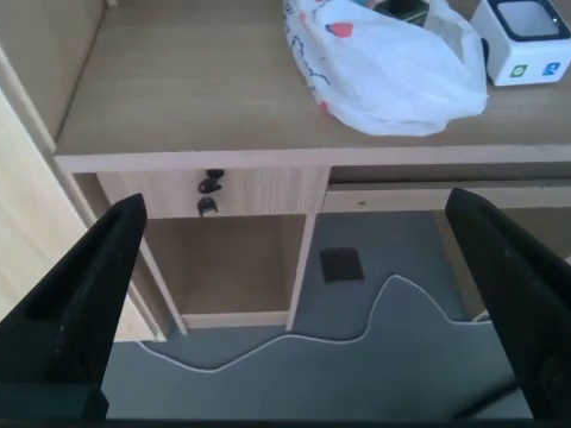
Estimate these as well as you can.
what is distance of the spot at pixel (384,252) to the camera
124.2 cm

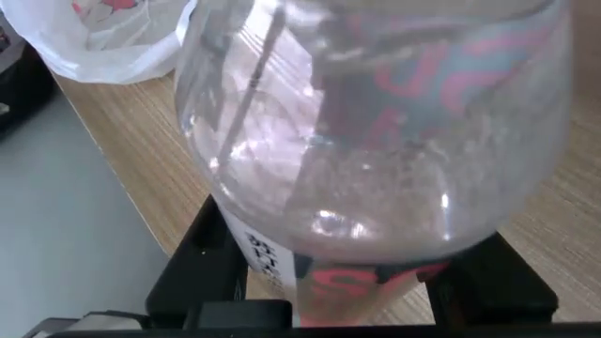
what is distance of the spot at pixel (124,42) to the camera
32.6 cm

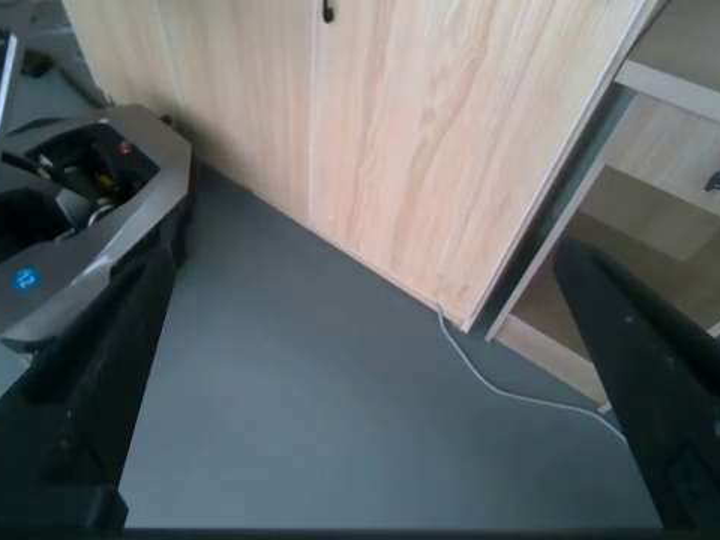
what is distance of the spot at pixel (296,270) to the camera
128.9 cm

